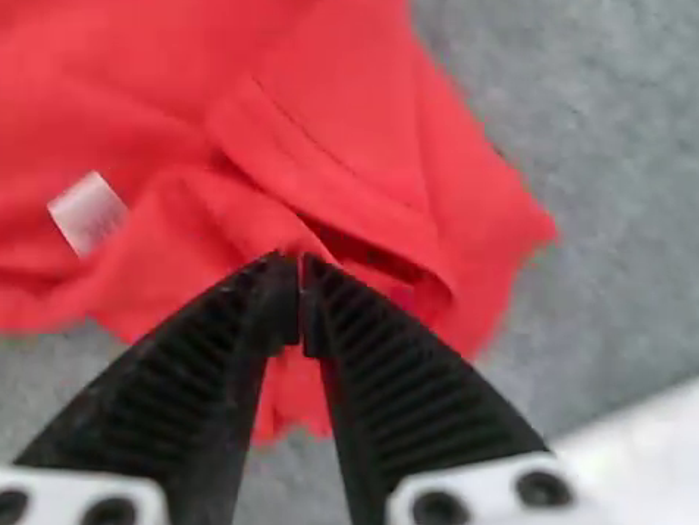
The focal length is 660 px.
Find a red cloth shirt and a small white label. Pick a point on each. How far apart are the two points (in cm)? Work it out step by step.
Red cloth shirt: at (172, 16), depth ≈ 17.3 cm
Small white label: at (87, 213), depth ≈ 17.6 cm
Gap in the image plane ≈ 5.6 cm
Depth gap = 17.6 - 17.3 = 0.3 cm
Straight-line distance = √(gap in the image plane² + depth gap²) = √(5.6² + 0.3²) = 5.6 cm
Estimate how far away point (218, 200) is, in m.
0.17
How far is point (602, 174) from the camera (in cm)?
22.0
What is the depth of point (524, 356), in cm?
23.3
